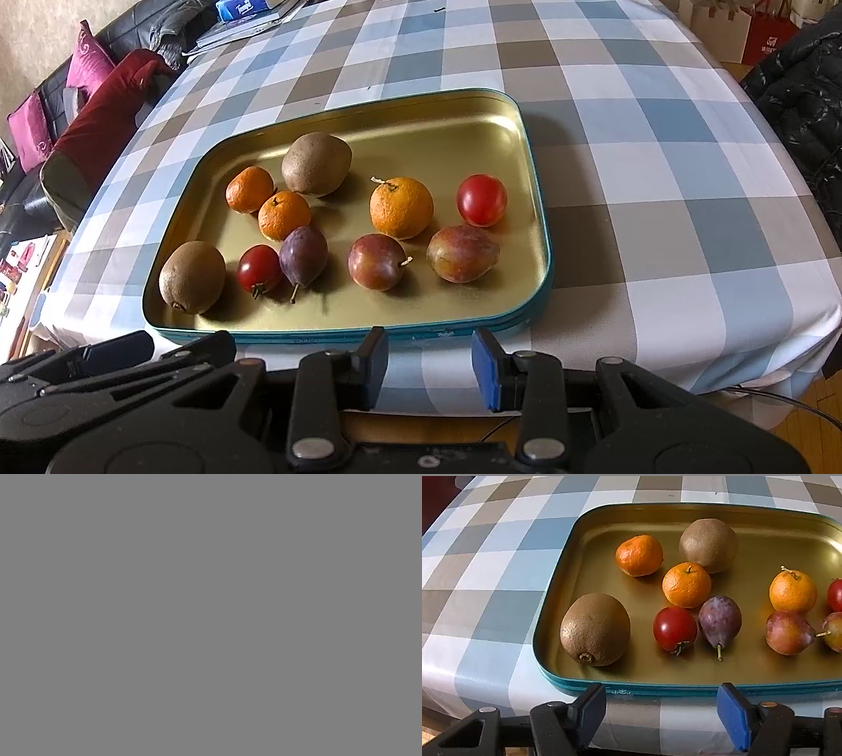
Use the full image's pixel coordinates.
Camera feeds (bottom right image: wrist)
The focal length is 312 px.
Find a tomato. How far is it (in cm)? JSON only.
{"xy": [675, 630], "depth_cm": 23.7}
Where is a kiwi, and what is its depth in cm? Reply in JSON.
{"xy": [596, 629], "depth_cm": 21.8}
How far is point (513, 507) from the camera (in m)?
0.414
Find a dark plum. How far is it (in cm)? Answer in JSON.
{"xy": [720, 618], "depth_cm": 23.8}
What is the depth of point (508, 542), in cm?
36.1
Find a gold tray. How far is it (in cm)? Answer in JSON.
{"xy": [786, 529], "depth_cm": 33.7}
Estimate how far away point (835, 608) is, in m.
0.262
